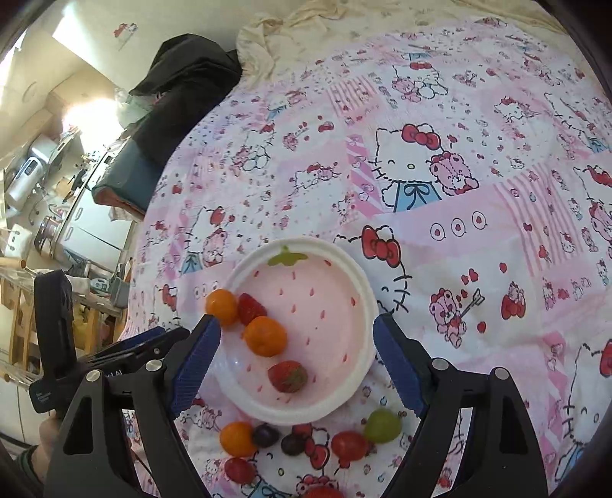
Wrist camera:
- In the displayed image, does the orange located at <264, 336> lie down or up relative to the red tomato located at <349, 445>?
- up
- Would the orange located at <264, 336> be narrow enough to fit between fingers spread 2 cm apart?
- no
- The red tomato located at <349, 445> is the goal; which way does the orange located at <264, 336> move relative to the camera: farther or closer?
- closer
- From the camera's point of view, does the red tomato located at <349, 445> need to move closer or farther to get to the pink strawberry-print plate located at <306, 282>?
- farther
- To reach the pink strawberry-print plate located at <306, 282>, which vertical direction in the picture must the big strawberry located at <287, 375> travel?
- up
